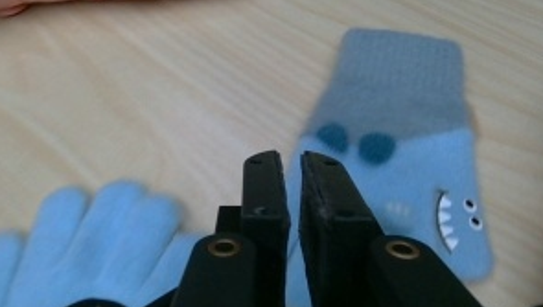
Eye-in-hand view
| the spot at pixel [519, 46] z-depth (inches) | 8.1 |
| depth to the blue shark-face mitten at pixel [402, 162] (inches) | 6.8 |
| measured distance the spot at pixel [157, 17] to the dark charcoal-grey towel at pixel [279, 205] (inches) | Dark charcoal-grey towel not found |
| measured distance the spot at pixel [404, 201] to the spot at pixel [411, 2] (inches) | 4.6 |
